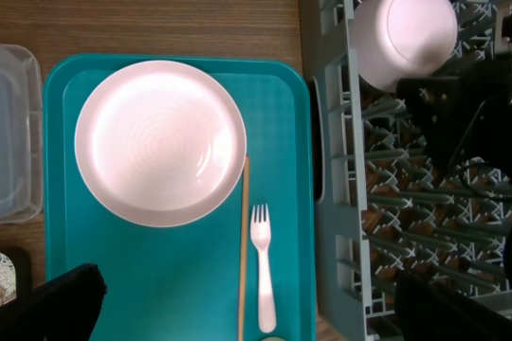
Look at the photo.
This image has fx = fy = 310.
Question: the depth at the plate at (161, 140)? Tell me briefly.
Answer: The distance from the camera to the plate at (161, 140) is 360 mm.

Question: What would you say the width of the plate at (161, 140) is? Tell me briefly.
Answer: The width across the plate at (161, 140) works out to 186 mm.

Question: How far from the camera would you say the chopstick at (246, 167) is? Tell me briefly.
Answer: From where the picture was taken, the chopstick at (246, 167) is about 375 mm away.

